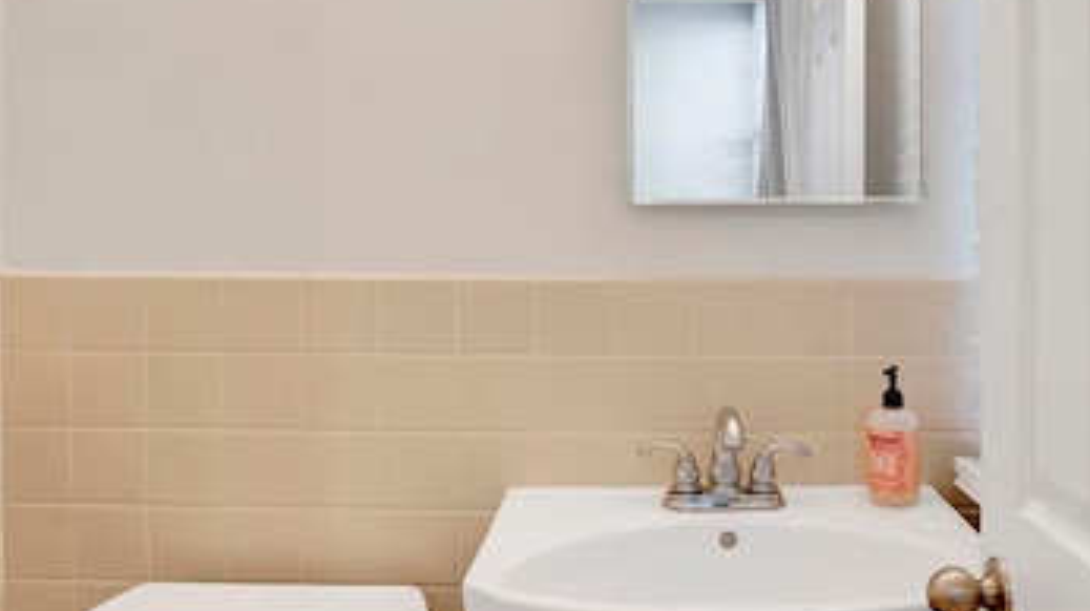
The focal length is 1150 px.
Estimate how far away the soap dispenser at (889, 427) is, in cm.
160.5
